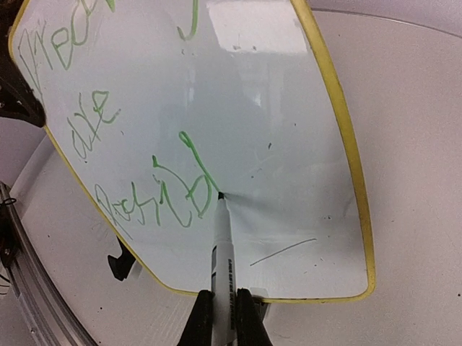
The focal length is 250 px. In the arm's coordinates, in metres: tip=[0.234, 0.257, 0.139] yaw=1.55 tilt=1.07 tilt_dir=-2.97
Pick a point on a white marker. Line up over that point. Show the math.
White marker: at (224, 282)
Spot straight below the gripper: (231, 298)
Gap right in the picture ≈ -0.001 m
Gap up in the picture ≈ 0.006 m
Picture right, in the arm's axes = (cos(yaw), sin(yaw)) = (cos(1.55), sin(1.55)) = (0.021, 1.000)
Picture up, in the arm's axes = (-sin(yaw), cos(yaw)) = (-1.000, 0.021)
Move = gap right × picture right + gap up × picture up = -0.001 × (0.021, 1.000) + 0.006 × (-1.000, 0.021) = (-0.006, -0.001) m
New position = tip + move = (0.234, 0.257) + (-0.006, -0.001) = (0.228, 0.256) m
Distance to move = √((-0.006)² + (-0.001)²) = 0.006 m
Lined up before the move (within 0.02 m)? 0.006 < 0.02, so yes
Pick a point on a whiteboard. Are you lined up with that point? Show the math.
Whiteboard: at (178, 102)
Spot straight below the gripper: (231, 298)
Gap right in the picture ≈ -0.014 m
Gap up in the picture ≈ 0.083 m
Picture right, in the arm's axes = (cos(yaw), sin(yaw)) = (cos(1.55), sin(1.55)) = (0.021, 1.000)
Picture up, in the arm's axes = (-sin(yaw), cos(yaw)) = (-1.000, 0.021)
Move = gap right × picture right + gap up × picture up = -0.014 × (0.021, 1.000) + 0.083 × (-1.000, 0.021) = (-0.083, -0.012) m
New position = tip + move = (0.234, 0.257) + (-0.083, -0.012) = (0.151, 0.245) m
Distance to move = √((-0.083)² + (-0.012)²) = 0.084 m
Lined up (within 0.02 m)? 0.084 ≥ 0.02, so no
